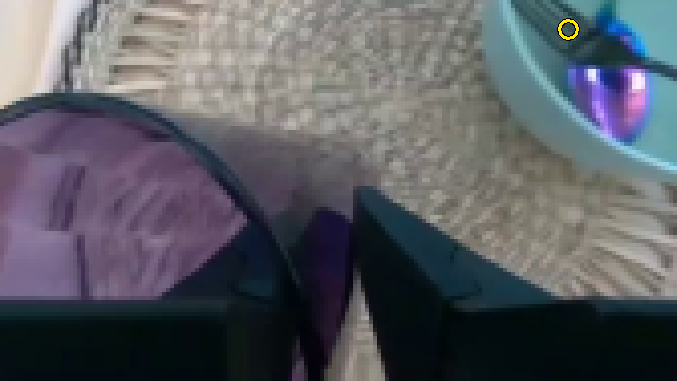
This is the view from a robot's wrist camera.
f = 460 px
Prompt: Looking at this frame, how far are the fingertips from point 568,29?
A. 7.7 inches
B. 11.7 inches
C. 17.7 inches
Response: A

